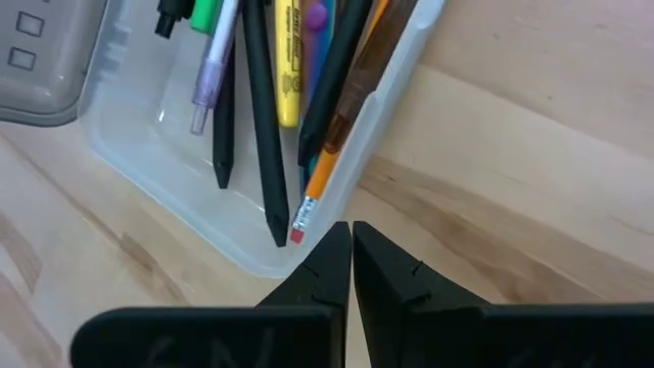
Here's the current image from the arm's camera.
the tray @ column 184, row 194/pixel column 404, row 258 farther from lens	The tray @ column 184, row 194.
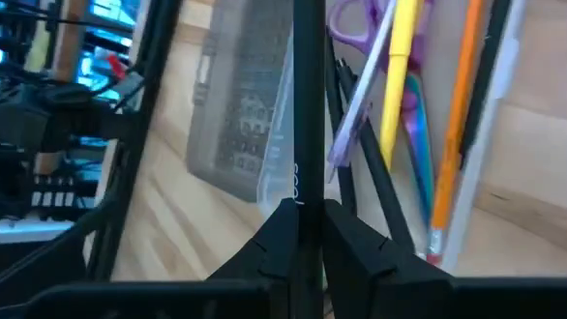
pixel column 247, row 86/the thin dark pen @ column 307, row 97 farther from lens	Pixel column 247, row 86.
